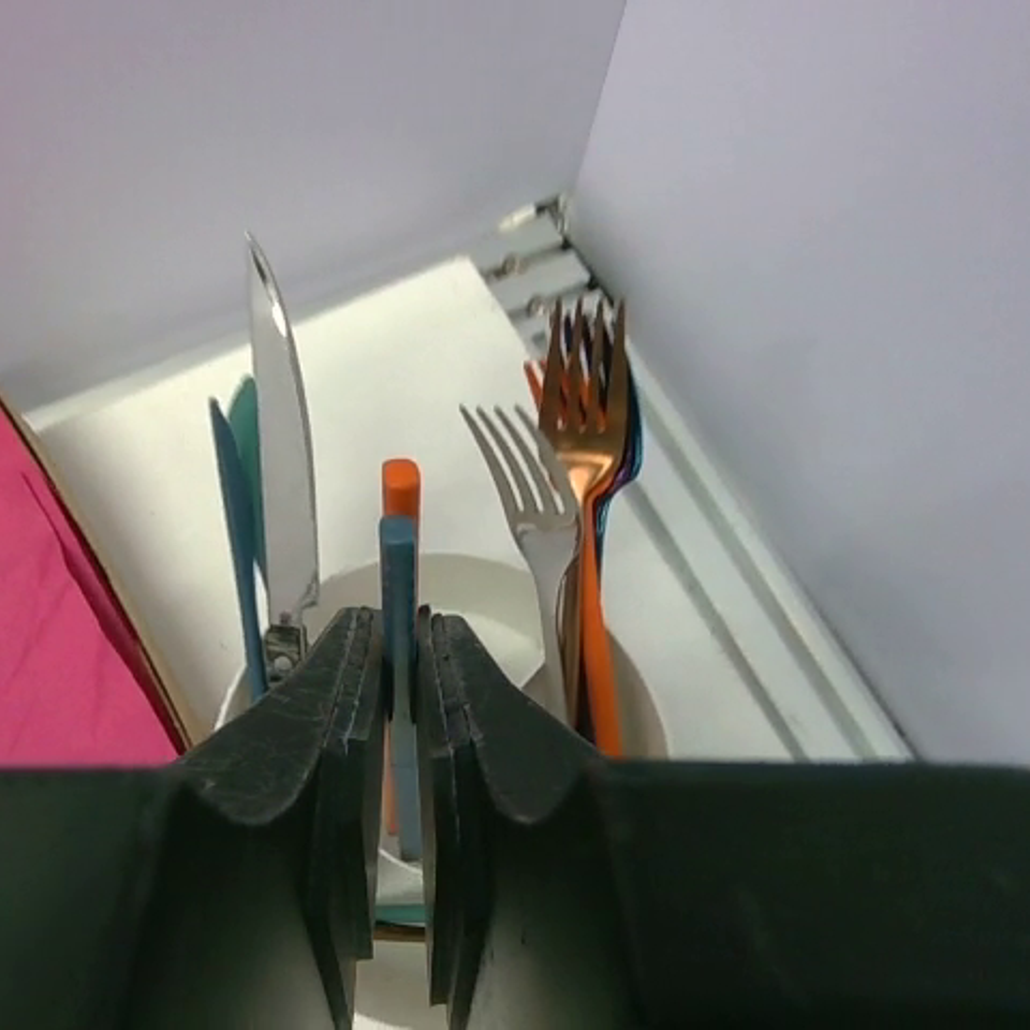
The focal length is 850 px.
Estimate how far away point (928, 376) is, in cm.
31.6
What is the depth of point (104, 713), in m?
0.321
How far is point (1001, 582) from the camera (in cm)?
32.2
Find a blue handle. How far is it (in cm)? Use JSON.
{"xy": [239, 503], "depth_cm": 25.9}
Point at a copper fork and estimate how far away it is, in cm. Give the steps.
Position in the image: (582, 419)
Endpoints: (583, 316), (583, 683)
Size in pixels = 683 - 316 = 367 px
Physical size ≈ 12.1 cm
Depth = focal length · physical size / size in pixels = 850 · 12.1 / 367 = 28.0 cm
